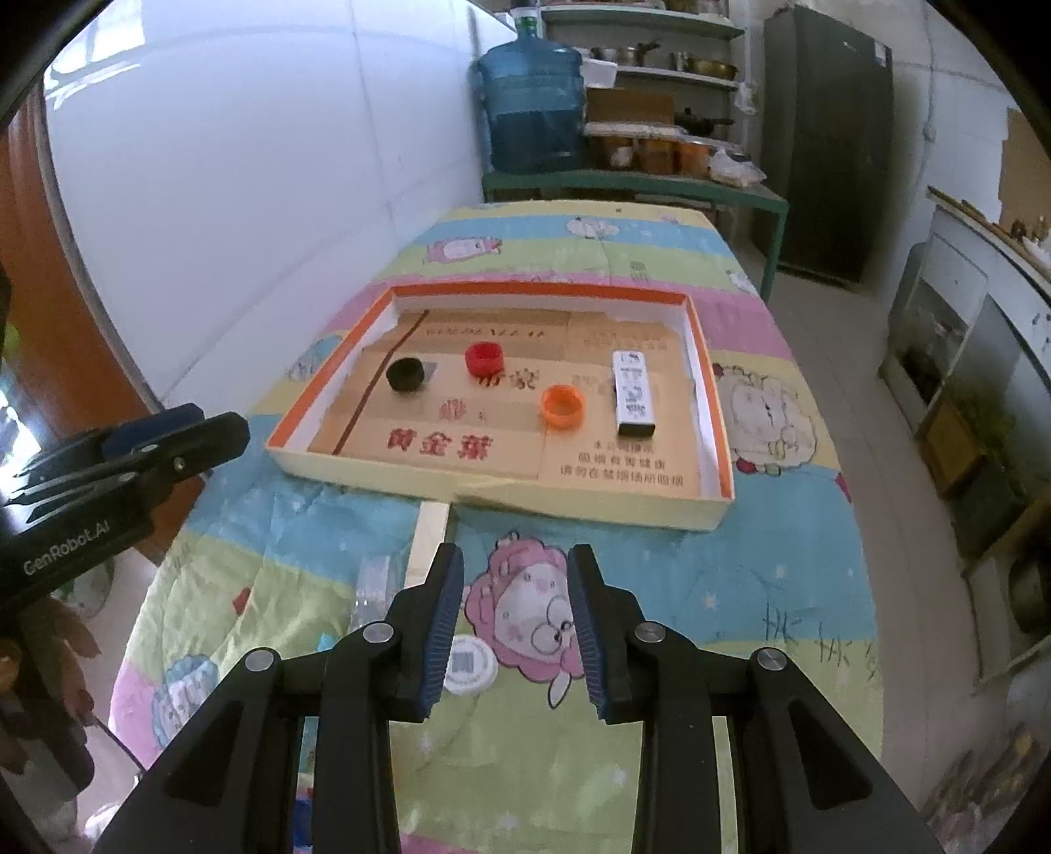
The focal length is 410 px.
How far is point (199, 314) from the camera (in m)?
0.25
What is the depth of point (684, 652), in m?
0.07
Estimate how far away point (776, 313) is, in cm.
131.7
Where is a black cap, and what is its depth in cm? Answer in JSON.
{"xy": [404, 375], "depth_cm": 30.4}
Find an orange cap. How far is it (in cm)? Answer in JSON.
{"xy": [562, 408], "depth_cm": 27.9}
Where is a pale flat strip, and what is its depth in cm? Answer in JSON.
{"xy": [427, 533], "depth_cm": 21.2}
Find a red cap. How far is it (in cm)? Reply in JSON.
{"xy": [485, 360], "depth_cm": 30.6}
